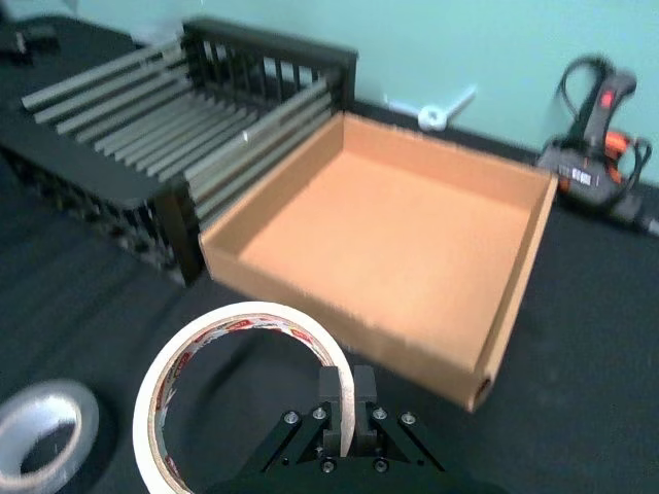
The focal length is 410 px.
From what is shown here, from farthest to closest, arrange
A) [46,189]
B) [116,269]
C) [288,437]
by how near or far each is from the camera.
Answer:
[46,189], [116,269], [288,437]

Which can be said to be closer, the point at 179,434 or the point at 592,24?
the point at 179,434

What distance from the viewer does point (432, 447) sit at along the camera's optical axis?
14.2 cm

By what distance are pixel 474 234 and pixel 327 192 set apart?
13.0 cm

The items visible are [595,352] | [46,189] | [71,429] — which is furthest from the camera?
[46,189]

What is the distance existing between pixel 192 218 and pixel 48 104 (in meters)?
0.203

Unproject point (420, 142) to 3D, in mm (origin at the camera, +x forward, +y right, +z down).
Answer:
(361, 79, -99)

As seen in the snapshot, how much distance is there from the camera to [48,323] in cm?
27.4

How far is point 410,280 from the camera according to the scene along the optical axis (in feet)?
0.969

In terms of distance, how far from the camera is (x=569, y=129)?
0.382 metres

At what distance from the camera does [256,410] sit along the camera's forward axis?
0.231 m

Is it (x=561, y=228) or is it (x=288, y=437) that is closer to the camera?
(x=288, y=437)

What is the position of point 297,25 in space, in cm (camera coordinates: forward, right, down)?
(48.3, -4.2, -27.3)

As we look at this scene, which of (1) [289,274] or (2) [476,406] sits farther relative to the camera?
(1) [289,274]

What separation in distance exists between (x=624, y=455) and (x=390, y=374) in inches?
5.04

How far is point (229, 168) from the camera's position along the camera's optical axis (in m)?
0.286

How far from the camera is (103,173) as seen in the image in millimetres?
246

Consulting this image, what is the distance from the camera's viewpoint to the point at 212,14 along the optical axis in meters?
0.549

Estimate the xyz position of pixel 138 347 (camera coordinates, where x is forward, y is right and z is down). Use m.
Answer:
(0.260, -0.125, 0.061)

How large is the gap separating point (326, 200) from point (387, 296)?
11.5 centimetres

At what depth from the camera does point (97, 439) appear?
20.0 centimetres

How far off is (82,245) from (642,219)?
448mm

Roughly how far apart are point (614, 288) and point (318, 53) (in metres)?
0.312
